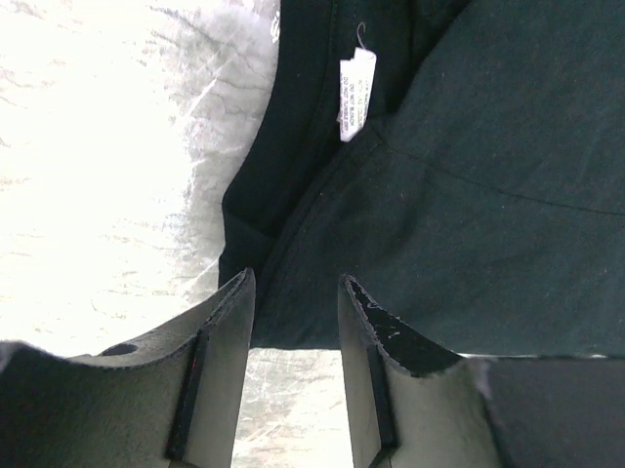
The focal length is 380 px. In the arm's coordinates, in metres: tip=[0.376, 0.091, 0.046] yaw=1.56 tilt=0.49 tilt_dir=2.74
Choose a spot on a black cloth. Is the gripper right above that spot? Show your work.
Black cloth: pixel (472, 207)
Going straight down, the gripper lands at: (288, 258)
Gap right in the picture ≈ 0.086 m
Gap up in the picture ≈ 0.018 m
Picture right, in the arm's axes = (cos(yaw), sin(yaw)) = (cos(1.56), sin(1.56)) = (0.011, 1.000)
Picture up, in the arm's axes = (-sin(yaw), cos(yaw)) = (-1.000, 0.011)
Move = gap right × picture right + gap up × picture up = 0.086 × (0.011, 1.000) + 0.018 × (-1.000, 0.011) = (-0.017, 0.086) m
Goal = tip + move = (0.376, 0.091) + (-0.017, 0.086) = (0.359, 0.177) m
Length of the move = √((-0.017)² + 0.086²) = 0.088 m
Lined up (within 0.02 m)? 0.088 ≥ 0.02, so no
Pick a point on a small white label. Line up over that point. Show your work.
Small white label: pixel (356, 70)
Going straight down, the gripper lands at: (288, 258)
Gap right in the picture ≈ 0.024 m
Gap up in the picture ≈ 0.075 m
Picture right, in the arm's axes = (cos(yaw), sin(yaw)) = (cos(1.56), sin(1.56)) = (0.011, 1.000)
Picture up, in the arm's axes = (-sin(yaw), cos(yaw)) = (-1.000, 0.011)
Move = gap right × picture right + gap up × picture up = 0.024 × (0.011, 1.000) + 0.075 × (-1.000, 0.011) = (-0.075, 0.025) m
Goal = tip + move = (0.376, 0.091) + (-0.075, 0.025) = (0.301, 0.116) m
Length of the move = √((-0.075)² + 0.025²) = 0.079 m
Lined up to begin with (within 0.02 m)? 0.079 ≥ 0.02, so no
